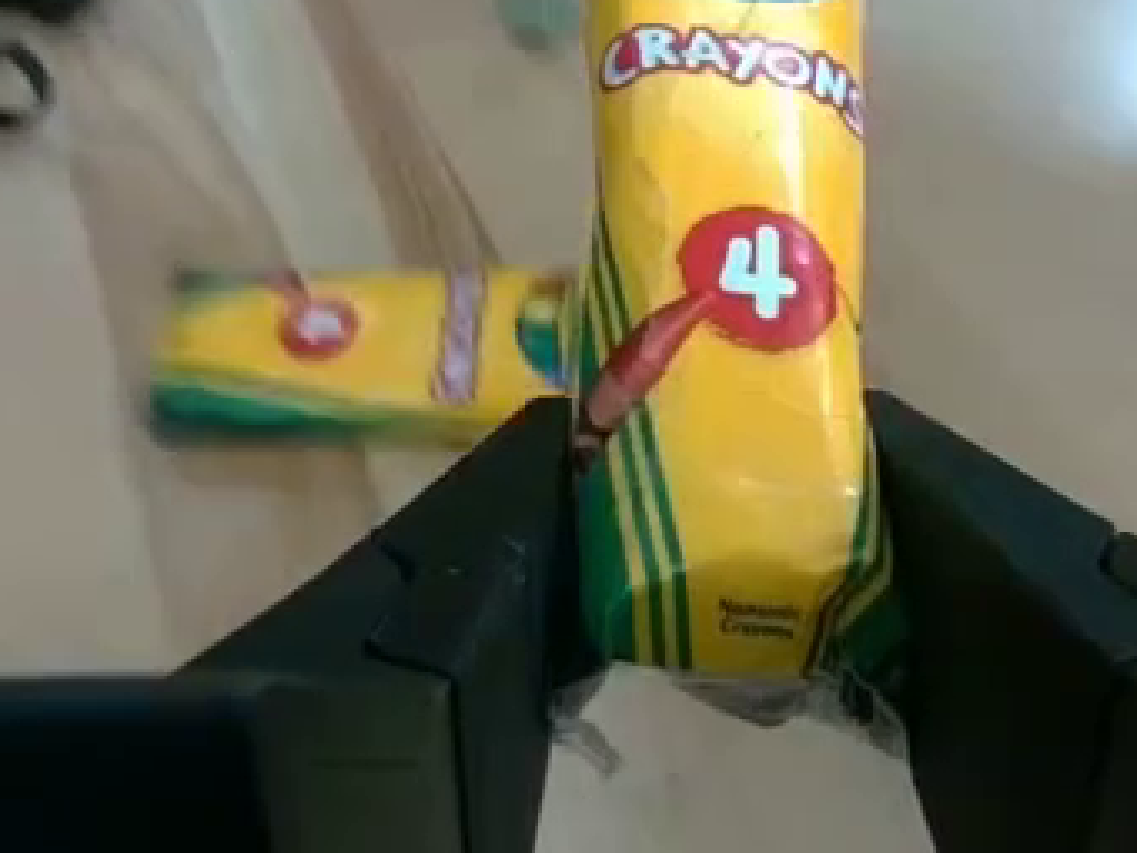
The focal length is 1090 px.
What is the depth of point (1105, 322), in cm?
23.6
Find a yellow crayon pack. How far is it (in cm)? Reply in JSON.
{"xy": [734, 526], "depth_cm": 8.6}
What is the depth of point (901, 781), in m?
0.178
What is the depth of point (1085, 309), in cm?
23.8
